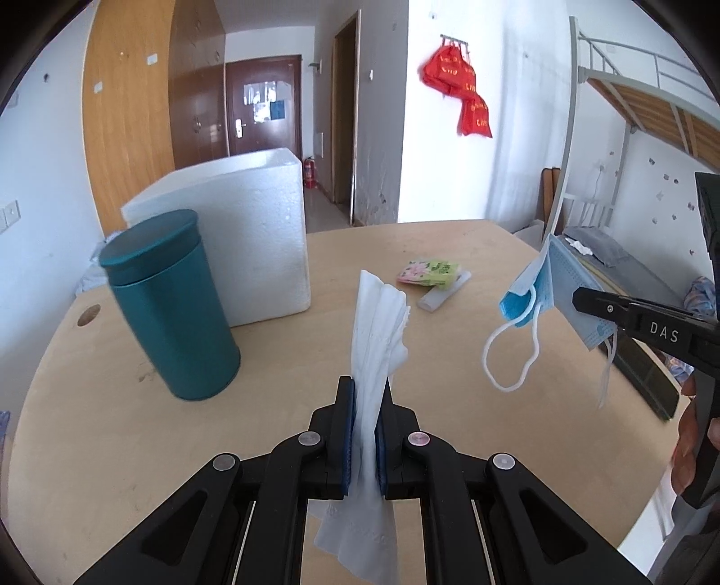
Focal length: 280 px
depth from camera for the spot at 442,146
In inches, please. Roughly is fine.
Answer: 55 inches.
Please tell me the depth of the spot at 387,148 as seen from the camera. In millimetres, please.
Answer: 1514 millimetres.
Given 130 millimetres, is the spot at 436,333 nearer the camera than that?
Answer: No.
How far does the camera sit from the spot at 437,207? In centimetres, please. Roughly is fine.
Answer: 167 centimetres.
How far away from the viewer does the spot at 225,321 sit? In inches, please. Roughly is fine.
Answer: 9 inches.
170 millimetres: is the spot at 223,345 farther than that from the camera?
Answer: Yes.
